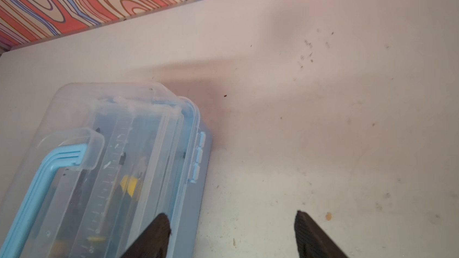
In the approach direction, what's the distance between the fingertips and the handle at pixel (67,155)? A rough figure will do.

7 cm ahead.

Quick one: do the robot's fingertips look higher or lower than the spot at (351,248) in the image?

In the image, the robot's fingertips appear higher than the spot at (351,248).

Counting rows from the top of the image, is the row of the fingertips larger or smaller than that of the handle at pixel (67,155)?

The row number is larger for the fingertips.

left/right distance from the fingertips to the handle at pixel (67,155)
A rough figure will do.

14 cm left, more or less.

